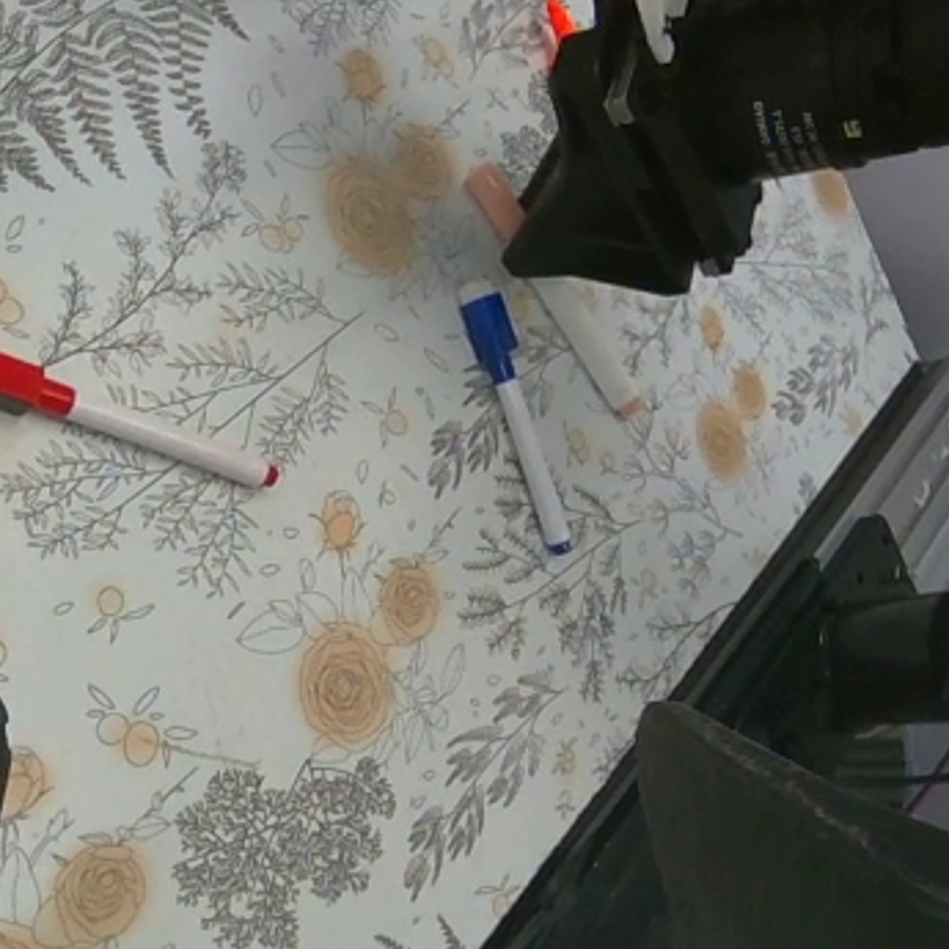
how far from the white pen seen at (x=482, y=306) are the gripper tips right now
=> 29.3cm
